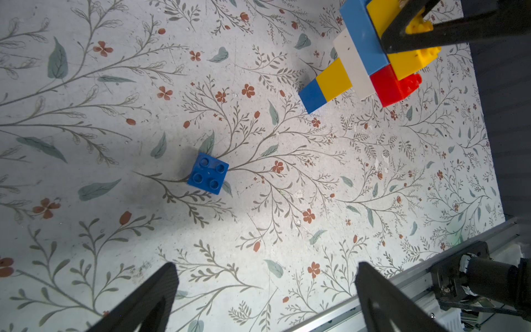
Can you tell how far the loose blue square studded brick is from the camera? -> 7.2 inches
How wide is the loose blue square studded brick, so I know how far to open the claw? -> 1.2 inches
